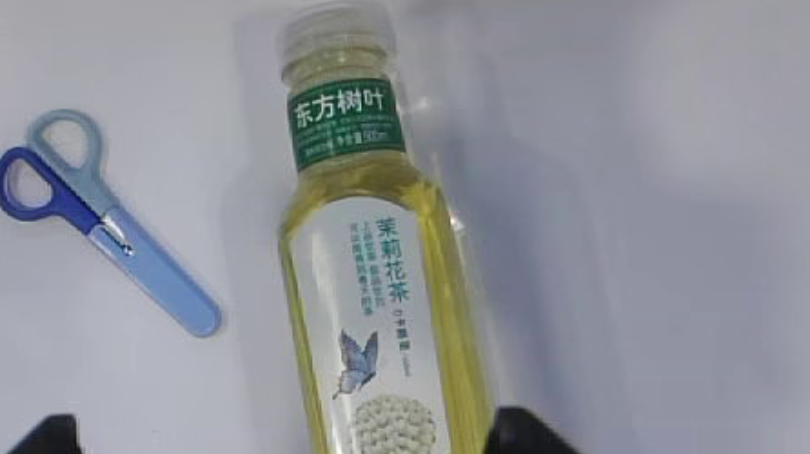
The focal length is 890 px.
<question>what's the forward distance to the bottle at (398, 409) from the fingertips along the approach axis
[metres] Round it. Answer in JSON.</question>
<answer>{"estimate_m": 0.14}</answer>
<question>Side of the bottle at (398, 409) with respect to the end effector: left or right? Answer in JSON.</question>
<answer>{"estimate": "right"}</answer>
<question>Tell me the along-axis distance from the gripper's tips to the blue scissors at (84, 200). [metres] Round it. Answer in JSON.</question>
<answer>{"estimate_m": 0.26}</answer>
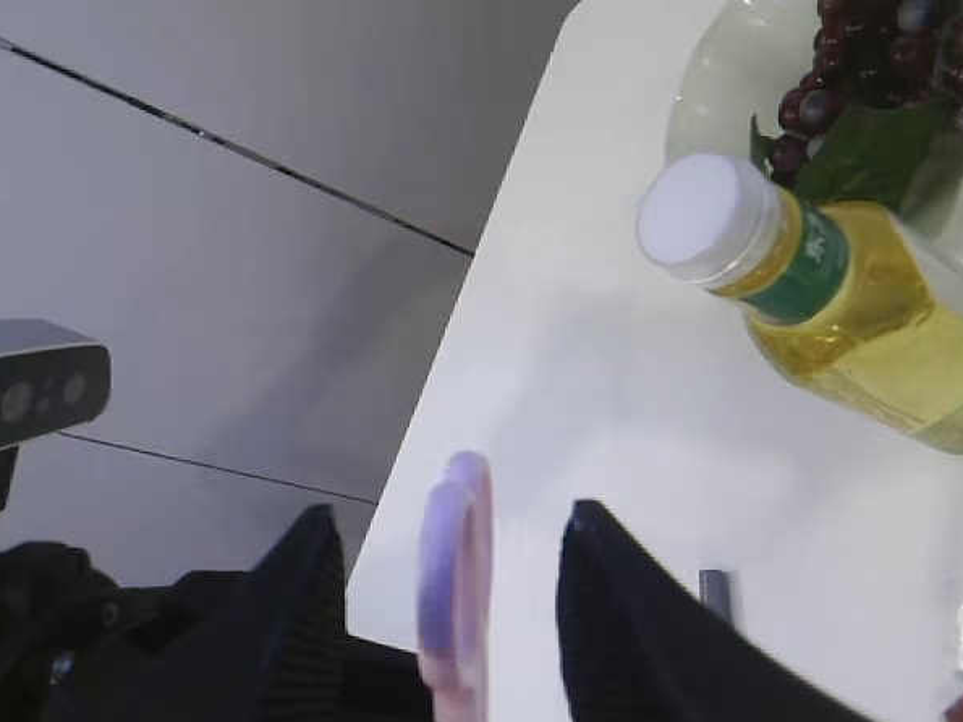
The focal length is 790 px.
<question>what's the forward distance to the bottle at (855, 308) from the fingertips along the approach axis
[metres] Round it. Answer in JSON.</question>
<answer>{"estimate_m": 0.15}</answer>
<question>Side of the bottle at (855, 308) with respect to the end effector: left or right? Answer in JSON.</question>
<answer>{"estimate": "right"}</answer>
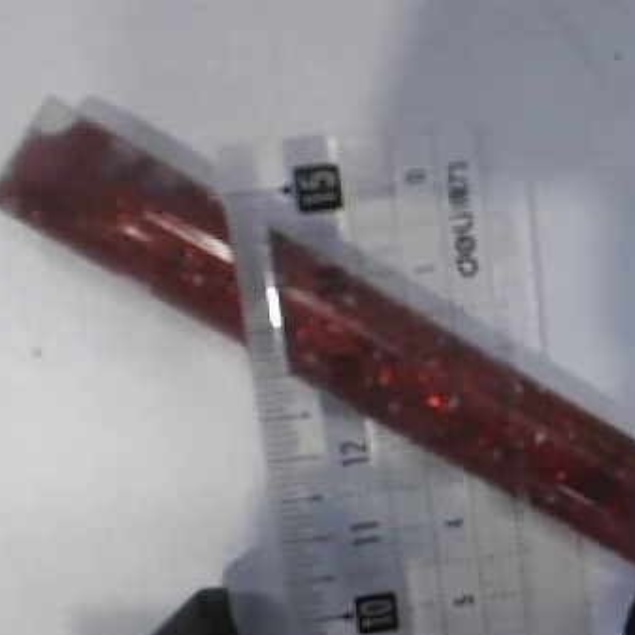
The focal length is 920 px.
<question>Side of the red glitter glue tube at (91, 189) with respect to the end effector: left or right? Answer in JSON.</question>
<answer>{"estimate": "left"}</answer>
